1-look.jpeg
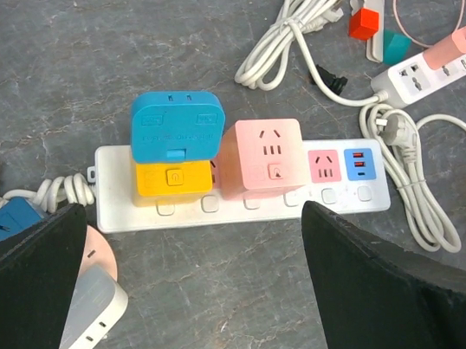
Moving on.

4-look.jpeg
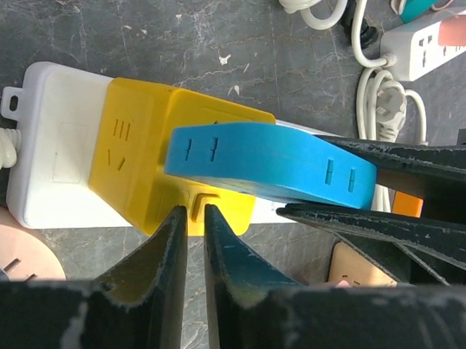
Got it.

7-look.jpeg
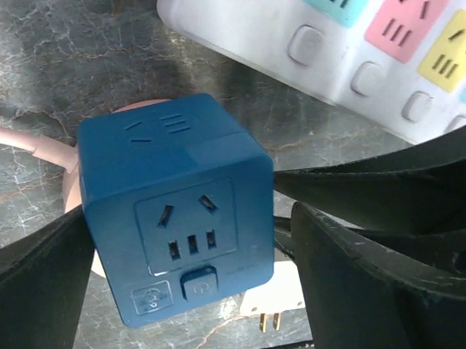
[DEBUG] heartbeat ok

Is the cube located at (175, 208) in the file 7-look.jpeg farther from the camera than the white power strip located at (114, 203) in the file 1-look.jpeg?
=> no
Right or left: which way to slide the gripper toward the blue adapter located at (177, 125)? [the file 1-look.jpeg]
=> left
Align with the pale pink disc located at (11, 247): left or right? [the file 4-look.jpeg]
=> left
